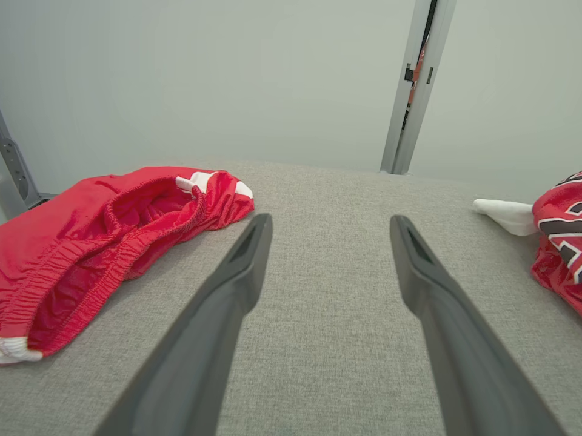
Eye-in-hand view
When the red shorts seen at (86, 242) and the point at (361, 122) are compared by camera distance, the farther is the point at (361, 122).
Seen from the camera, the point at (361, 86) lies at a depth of 641 mm.
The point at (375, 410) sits 172 mm from the camera.
